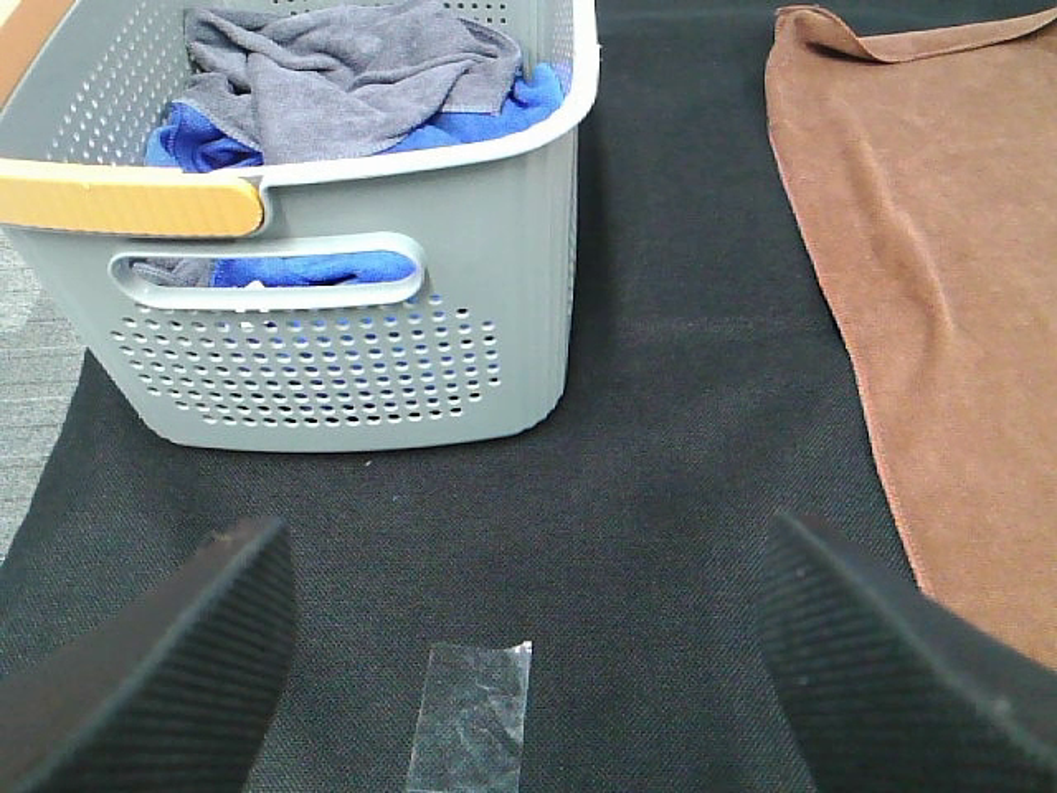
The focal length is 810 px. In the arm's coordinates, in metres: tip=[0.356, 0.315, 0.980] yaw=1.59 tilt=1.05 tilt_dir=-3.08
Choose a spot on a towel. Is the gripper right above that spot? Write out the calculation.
Towel: pixel (933, 281)
Where the gripper would land: below the picture
Gap right in the picture: about 0.229 m
Gap up in the picture: about 0.291 m
Picture right, in the arm's axes = (cos(yaw), sin(yaw)) = (cos(1.59), sin(1.59)) = (-0.019, 1.000)
Picture up, in the arm's axes = (-sin(yaw), cos(yaw)) = (-1.000, -0.019)
Move = gap right * picture right + gap up * picture up = 0.229 * (-0.019, 1.000) + 0.291 * (-1.000, -0.019) = (-0.295, 0.223) m
New position = tip + move = (0.356, 0.315) + (-0.295, 0.223) = (0.061, 0.538) m
Distance to move = sqrt((-0.295)^2 + 0.223^2) = 0.370 m
Lined up (within 0.02 m)? 0.370 >= 0.02, so no
